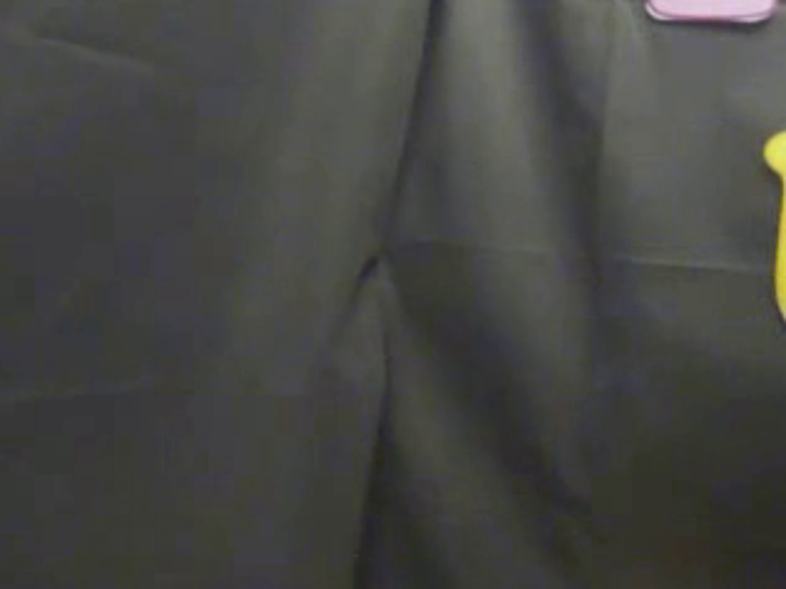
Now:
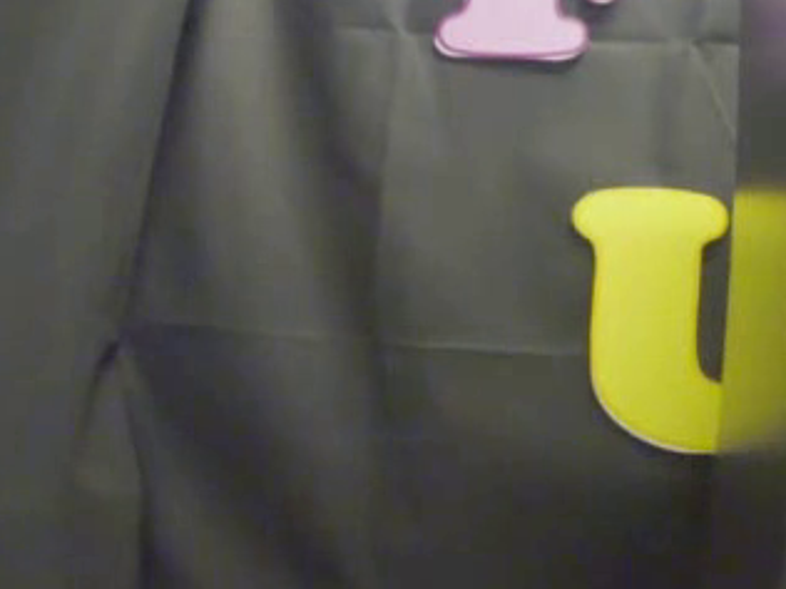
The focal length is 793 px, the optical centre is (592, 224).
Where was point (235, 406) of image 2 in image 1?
[471, 309]
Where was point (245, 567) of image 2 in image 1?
[463, 448]
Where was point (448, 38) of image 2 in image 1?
[657, 4]
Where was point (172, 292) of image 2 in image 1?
[424, 215]
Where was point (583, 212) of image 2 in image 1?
[773, 150]
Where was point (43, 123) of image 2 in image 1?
[316, 75]
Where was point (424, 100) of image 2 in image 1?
[638, 57]
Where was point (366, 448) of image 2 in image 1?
[581, 347]
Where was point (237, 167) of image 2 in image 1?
[481, 113]
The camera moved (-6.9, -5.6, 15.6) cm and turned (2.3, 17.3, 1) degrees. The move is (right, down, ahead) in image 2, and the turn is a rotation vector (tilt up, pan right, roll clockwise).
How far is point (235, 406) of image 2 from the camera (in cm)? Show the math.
In image 1: (471, 309)
Lens distortion: too large to triangulate
Estimated depth ≈ 82.5 cm
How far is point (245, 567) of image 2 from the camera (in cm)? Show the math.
In image 1: (463, 448)
Lens distortion: too large to triangulate
Estimated depth ≈ 79.1 cm
